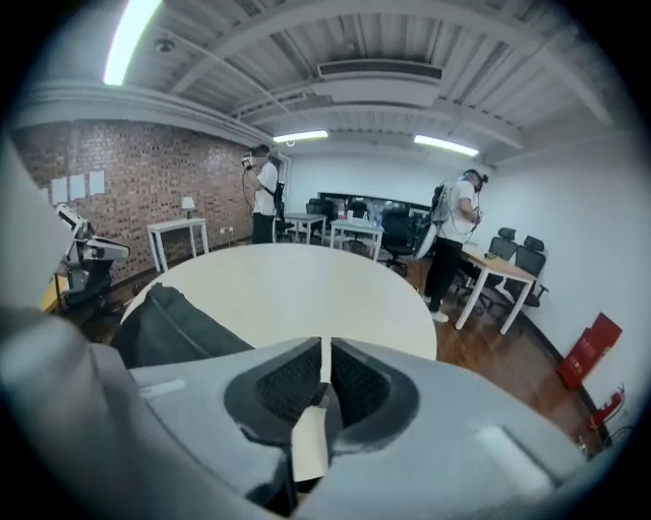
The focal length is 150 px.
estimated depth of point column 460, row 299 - 1.8 m.
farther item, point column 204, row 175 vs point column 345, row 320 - Point column 204, row 175.
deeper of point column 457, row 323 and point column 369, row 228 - Point column 369, row 228.
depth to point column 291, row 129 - 3.2 m.
